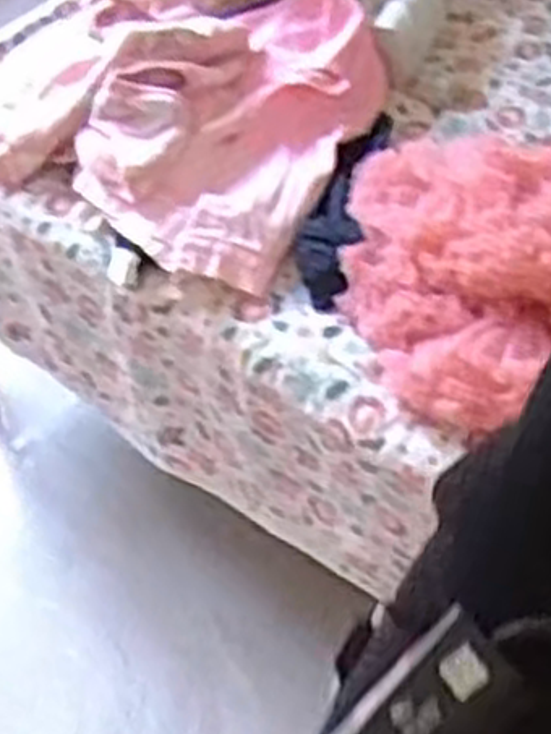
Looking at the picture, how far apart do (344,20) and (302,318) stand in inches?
17.91

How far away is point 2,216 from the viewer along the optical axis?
1.433m

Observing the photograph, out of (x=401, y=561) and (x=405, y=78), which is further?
(x=405, y=78)

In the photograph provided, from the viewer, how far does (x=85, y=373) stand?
154.0 centimetres

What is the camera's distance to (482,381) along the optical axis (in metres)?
1.099

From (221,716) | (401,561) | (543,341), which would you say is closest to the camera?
(543,341)

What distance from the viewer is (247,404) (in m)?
1.293

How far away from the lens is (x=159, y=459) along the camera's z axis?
4.934ft

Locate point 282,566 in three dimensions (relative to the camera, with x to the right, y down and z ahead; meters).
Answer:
(0.010, 0.235, 1.488)

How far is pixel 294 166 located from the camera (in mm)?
1386

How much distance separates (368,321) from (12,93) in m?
0.587

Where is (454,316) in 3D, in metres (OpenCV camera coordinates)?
(0.170, -0.048, 1.159)

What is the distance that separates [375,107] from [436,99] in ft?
0.270

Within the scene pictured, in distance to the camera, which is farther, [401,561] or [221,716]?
[221,716]

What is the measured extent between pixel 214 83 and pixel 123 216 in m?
0.199

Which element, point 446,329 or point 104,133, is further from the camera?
point 104,133

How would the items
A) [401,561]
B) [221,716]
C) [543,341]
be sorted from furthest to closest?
[221,716] > [401,561] > [543,341]

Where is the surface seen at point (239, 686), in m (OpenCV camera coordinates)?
(-0.041, 0.372, 1.488)

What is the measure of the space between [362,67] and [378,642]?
1098mm

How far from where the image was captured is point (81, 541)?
1619 mm

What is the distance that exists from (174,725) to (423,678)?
3.881 feet

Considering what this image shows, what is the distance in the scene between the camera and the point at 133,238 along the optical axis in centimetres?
129.8

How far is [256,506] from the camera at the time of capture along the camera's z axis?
144.1cm
